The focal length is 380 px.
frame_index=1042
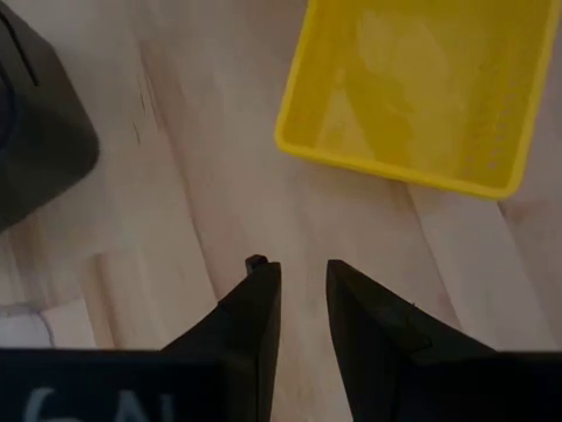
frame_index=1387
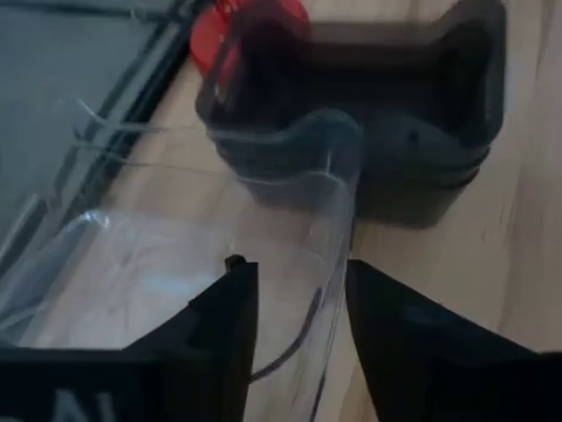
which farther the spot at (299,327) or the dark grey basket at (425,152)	The spot at (299,327).
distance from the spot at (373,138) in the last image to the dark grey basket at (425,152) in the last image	3.3 centimetres.
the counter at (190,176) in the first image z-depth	26.1 centimetres.
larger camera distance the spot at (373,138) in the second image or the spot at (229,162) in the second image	The spot at (229,162) in the second image.
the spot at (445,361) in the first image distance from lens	5.5 centimetres.
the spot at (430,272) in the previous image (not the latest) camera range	23.2 centimetres.
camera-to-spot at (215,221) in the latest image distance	36.4 centimetres.
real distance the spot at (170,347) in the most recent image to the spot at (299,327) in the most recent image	25.8 centimetres.
